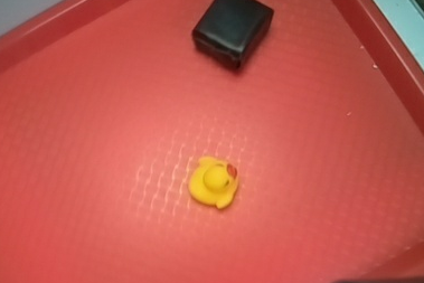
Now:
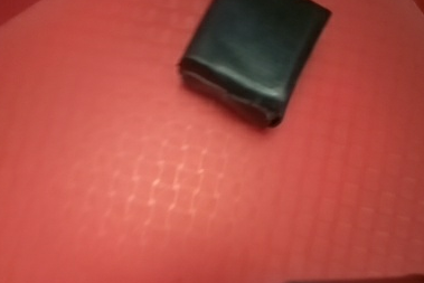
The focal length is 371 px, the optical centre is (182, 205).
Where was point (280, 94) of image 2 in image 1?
[240, 48]
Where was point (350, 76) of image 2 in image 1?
[291, 47]
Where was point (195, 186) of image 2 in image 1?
[197, 101]
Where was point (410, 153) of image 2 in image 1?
[323, 91]
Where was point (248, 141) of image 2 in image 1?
[228, 79]
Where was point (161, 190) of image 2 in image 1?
[178, 102]
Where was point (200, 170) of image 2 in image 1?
[200, 93]
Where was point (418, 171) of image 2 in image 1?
[328, 101]
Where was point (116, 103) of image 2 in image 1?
[159, 57]
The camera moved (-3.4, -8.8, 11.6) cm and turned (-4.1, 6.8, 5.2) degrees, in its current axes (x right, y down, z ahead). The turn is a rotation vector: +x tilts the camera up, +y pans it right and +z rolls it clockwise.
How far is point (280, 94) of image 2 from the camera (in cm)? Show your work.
Match in image 1: (240, 48)
Lens distortion: small
Corrected for the turn = (240, 48) rotated by (4.1, -6.8, -5.2) degrees = (181, 15)
Disparity in x = 181 - 280 = -99 px
Pixels from centre = 181 - 182 = -1 px
Depth = (focal length * move right - pixels from centre * move ahead) / disparity = (371 * (-3.4) - (-1) * 11.6) / (-99) = (-1261.4 - (-11.6)) / (-99) = -1249.8 / (-99) = 12.6 cm
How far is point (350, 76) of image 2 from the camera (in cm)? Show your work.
Match in image 1: (291, 47)
Lens distortion: too large to triangulate
Depth by eye ~ 15.4 cm
